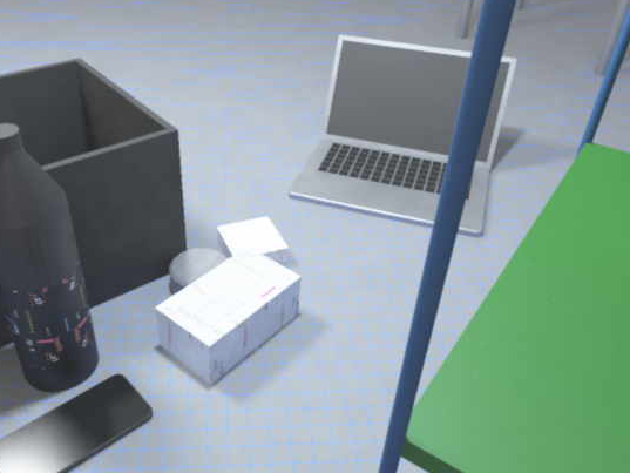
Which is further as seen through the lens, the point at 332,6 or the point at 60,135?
the point at 332,6

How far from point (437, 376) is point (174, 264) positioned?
52.8 cm

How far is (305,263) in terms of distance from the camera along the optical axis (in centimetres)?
90.5

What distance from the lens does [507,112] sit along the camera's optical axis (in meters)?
1.373

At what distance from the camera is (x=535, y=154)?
4.009ft

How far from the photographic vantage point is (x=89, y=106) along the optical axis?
3.064ft

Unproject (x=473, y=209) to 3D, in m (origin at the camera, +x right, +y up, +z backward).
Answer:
(0.258, 0.045, -1.029)

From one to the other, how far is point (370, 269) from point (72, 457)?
0.474 m

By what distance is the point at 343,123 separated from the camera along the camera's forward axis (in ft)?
3.890

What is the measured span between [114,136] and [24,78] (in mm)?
156

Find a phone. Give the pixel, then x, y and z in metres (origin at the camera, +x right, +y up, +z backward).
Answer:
(68,436), at (-0.261, -0.211, -0.632)

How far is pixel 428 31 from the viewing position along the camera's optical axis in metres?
1.796

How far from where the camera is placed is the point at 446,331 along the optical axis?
2.667 feet

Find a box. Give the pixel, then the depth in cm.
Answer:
(252, 237), 89.8 cm

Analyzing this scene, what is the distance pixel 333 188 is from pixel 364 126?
0.188 meters

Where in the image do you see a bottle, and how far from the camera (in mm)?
(34, 264), 577 mm

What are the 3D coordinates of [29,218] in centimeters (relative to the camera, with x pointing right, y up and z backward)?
(-26.6, 1.6, -55.1)

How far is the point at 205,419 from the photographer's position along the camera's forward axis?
67.3 centimetres
